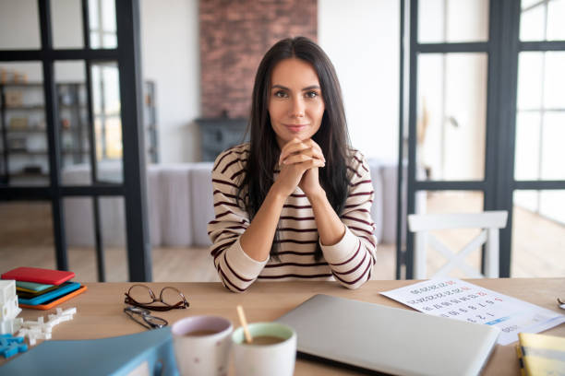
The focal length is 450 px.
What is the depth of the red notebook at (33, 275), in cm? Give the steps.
Endpoints: (4, 272), (72, 279)
Real span ~ 14.6 cm
Span in the image = sqrt((72 - 4)**2 + (279 - 272)**2) = 68 px
Distance = focal length * real span / span in the image = 450 * 14.6 / 68 = 96.6 cm
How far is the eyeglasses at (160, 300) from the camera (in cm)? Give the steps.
Endpoints: (124, 297), (189, 303)
Real span ~ 13.5 cm
Span in the image = sqrt((189 - 124)**2 + (303 - 297)**2) = 65 px
Distance = focal length * real span / span in the image = 450 * 13.5 / 65 = 93.5 cm
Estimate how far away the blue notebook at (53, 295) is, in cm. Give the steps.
Endpoints: (19, 303), (81, 285)
Real span ~ 13.3 cm
Span in the image = sqrt((81 - 19)**2 + (303 - 285)**2) = 65 px
Distance = focal length * real span / span in the image = 450 * 13.3 / 65 = 92.1 cm
